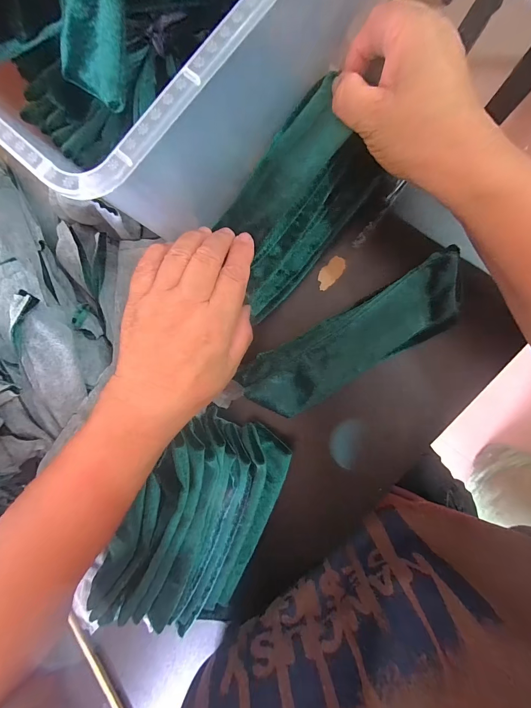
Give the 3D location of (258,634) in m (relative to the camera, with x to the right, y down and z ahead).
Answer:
(-0.005, 0.216, 0.225)

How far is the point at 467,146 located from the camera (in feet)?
0.533

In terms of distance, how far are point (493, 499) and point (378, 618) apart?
33.65 inches

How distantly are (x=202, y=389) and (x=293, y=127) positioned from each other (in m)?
0.200

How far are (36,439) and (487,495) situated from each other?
105.7cm

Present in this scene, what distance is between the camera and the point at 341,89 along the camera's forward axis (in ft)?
0.624

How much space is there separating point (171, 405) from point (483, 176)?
0.228 meters

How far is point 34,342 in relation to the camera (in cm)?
20.2

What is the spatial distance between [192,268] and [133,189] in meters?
0.056

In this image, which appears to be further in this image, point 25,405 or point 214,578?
point 214,578

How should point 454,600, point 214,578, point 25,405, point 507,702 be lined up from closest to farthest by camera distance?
point 507,702
point 454,600
point 25,405
point 214,578

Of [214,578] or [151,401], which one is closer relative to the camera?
[151,401]

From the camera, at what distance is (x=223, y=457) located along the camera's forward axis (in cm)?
24.3

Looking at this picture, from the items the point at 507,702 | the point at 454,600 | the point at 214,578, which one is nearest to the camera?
the point at 507,702

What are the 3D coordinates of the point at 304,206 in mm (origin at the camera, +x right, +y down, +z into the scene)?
(30, -111, 219)

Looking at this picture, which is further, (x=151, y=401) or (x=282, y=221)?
(x=282, y=221)

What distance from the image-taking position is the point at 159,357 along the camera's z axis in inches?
7.21

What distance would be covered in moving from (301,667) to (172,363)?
0.224 meters

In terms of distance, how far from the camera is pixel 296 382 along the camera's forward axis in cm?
23.4

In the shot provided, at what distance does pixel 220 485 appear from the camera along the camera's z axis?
0.804 feet

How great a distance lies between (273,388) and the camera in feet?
0.768

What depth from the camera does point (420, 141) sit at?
0.565 ft

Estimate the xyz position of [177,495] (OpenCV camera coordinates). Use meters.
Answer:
(-0.073, 0.117, 0.242)
